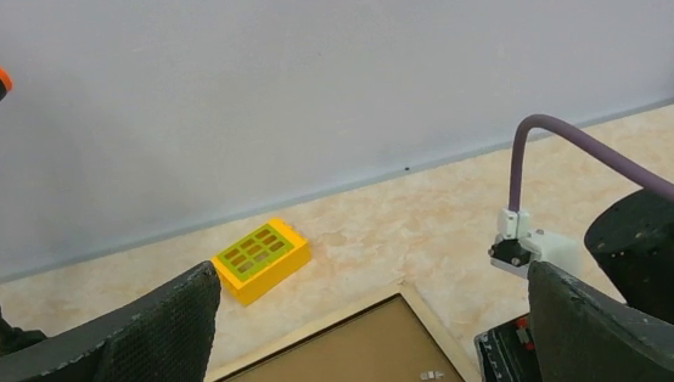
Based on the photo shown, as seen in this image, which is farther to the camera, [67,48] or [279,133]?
[279,133]

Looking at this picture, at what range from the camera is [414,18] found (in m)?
0.63

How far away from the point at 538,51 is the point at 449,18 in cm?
15.0

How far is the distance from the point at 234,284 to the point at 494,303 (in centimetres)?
28.5

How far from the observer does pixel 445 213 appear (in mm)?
670

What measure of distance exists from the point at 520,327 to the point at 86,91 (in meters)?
0.50

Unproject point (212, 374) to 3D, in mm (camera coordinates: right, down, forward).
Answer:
(-124, 183, 528)

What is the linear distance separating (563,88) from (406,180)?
272 millimetres

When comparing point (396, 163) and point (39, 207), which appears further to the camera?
point (396, 163)

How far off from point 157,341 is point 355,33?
55.8 cm

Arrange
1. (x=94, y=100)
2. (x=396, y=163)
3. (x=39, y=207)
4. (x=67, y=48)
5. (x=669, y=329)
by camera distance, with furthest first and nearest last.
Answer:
(x=396, y=163) > (x=39, y=207) > (x=94, y=100) > (x=67, y=48) > (x=669, y=329)

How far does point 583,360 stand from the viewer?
10.4cm

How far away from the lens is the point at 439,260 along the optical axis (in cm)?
61.3

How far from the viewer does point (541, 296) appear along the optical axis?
129mm

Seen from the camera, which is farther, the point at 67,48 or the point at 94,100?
the point at 94,100

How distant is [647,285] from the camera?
9.92 inches

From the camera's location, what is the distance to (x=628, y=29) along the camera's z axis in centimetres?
71.3

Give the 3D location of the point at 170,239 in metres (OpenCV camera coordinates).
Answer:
(-0.212, 0.062, 0.690)

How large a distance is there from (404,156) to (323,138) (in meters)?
0.13

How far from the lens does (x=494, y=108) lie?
742 millimetres

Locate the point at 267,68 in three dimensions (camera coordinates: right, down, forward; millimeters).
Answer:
(-80, -141, 620)

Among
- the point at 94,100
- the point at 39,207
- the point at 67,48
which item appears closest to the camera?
the point at 67,48

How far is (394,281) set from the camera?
59.8 cm
